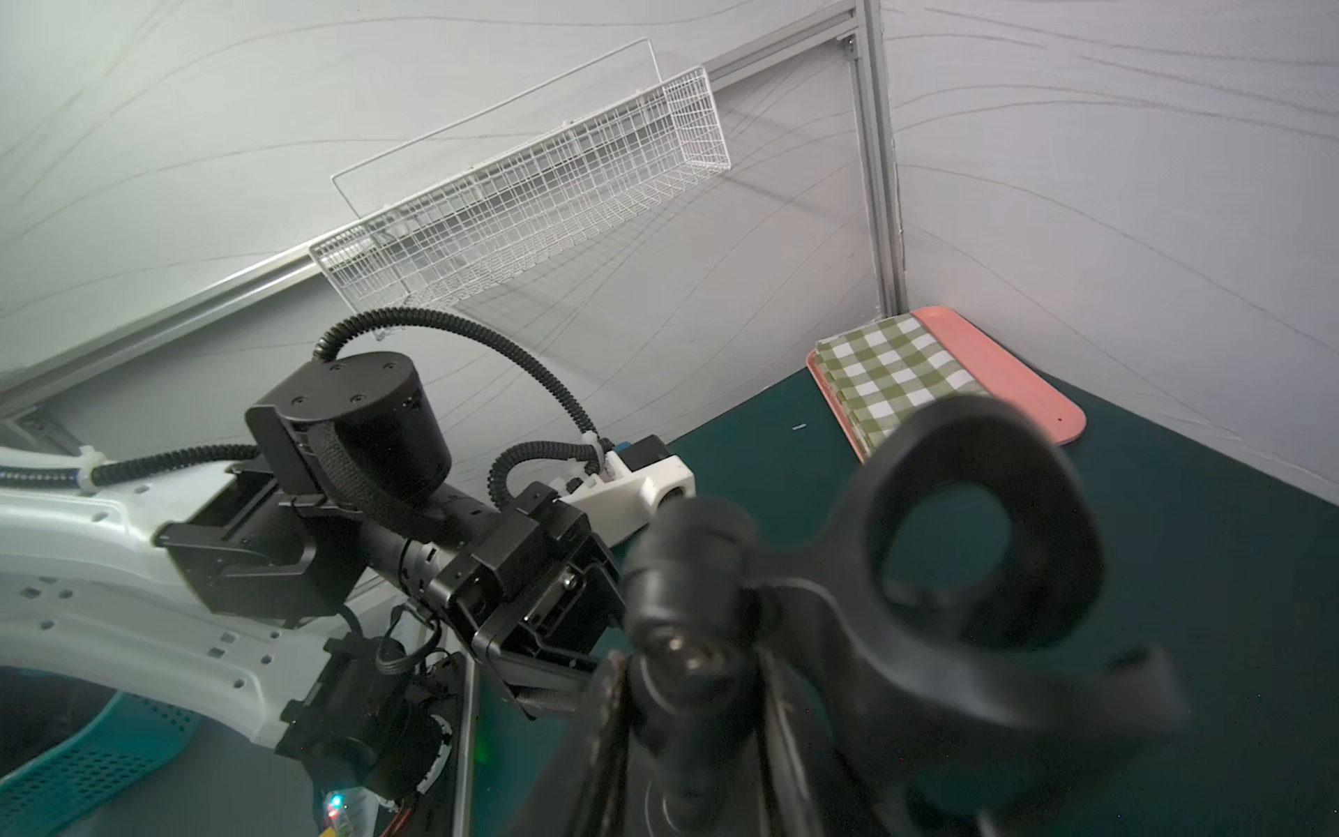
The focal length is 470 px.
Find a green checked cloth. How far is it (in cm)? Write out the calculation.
Location: (886, 364)
Opposite edges: (838, 401), (942, 347)
Apparent size = √((942 − 838)² + (401 − 347)²) = 117 px
True size ≈ 15.7 cm
Depth = focal length × true size ÷ apparent size = 470 × 15.7 ÷ 117 = 63.1 cm
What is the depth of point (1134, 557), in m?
0.383
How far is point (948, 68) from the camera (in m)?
0.511
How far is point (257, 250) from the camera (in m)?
0.513
